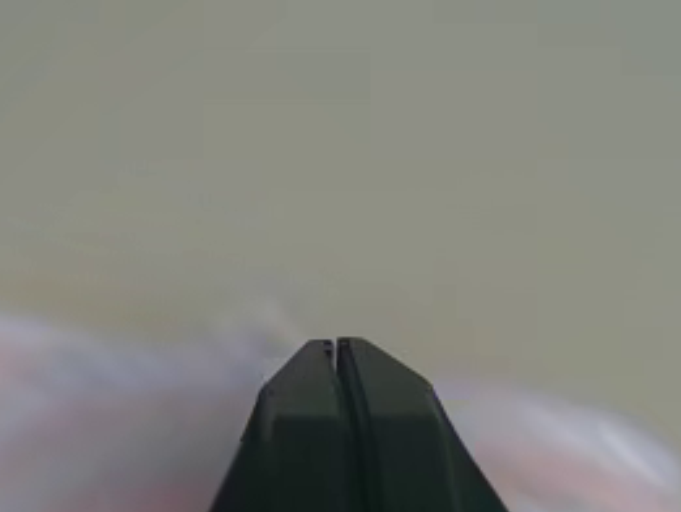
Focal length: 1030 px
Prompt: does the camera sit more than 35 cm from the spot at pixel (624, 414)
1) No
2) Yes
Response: 1)

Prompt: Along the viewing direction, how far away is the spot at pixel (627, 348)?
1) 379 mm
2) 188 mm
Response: 2)

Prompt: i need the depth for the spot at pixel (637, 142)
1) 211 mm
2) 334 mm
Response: 1)

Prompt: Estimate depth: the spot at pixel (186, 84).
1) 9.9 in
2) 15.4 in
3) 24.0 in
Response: 1)

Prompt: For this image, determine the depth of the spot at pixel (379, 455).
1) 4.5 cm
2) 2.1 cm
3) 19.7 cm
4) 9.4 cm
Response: 4)

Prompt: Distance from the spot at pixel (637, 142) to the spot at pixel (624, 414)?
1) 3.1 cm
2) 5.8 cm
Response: 2)

